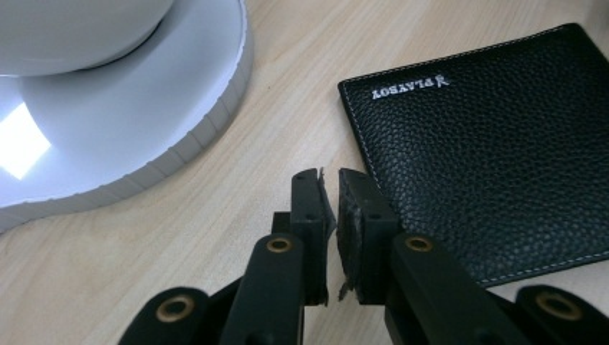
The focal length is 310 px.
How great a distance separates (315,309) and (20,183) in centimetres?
12.9

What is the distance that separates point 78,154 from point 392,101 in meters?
0.134

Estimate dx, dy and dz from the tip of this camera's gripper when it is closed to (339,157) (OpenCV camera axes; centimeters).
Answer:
(0.6, -1.4, 2.5)

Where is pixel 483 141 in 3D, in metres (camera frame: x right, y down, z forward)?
(0.070, -0.012, 0.121)

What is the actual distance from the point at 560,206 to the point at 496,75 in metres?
0.059

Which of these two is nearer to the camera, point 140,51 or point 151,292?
point 151,292

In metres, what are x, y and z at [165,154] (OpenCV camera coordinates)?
(-0.057, -0.007, 0.127)

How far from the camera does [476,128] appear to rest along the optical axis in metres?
0.123

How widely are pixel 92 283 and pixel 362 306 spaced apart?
0.345 feet

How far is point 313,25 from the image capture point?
0.554 ft

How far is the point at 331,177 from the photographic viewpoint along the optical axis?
0.436 feet

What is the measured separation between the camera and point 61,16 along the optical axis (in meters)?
0.105

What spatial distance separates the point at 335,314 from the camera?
0.114 metres

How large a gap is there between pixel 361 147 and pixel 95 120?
116mm

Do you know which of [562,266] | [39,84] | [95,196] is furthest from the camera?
[39,84]

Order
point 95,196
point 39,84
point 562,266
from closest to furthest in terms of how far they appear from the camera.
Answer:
point 562,266, point 95,196, point 39,84

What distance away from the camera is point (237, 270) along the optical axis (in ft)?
0.398

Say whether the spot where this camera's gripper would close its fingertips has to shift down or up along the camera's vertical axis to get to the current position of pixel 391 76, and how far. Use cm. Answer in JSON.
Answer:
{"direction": "up", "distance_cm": 4.9}

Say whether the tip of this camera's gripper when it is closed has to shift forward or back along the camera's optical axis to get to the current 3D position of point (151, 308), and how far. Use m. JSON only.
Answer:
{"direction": "back", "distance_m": 0.058}

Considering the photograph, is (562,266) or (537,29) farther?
(537,29)

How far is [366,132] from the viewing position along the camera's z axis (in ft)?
0.418

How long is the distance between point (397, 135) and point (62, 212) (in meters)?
0.143

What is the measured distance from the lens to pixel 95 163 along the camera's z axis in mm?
128

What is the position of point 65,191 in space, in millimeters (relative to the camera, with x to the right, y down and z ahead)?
(-95, 8, 123)

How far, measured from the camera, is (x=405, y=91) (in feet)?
0.434

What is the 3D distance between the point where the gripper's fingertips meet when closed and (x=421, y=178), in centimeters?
3.5

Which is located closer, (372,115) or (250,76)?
(372,115)
